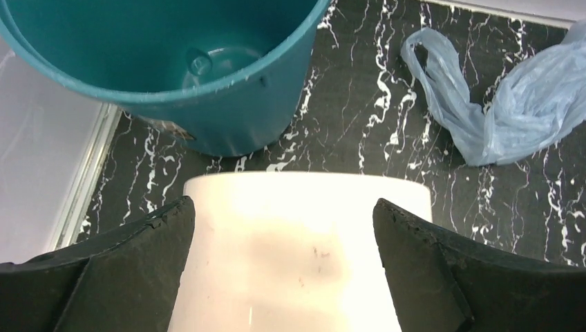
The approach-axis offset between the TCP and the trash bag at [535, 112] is 22.1 centimeters.
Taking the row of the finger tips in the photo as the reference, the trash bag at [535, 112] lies above it.
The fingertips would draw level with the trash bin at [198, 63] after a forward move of 34.8 centimeters.
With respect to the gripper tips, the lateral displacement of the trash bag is 32.7 centimeters to the right.
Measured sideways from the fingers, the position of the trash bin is 13.9 centimeters to the left.
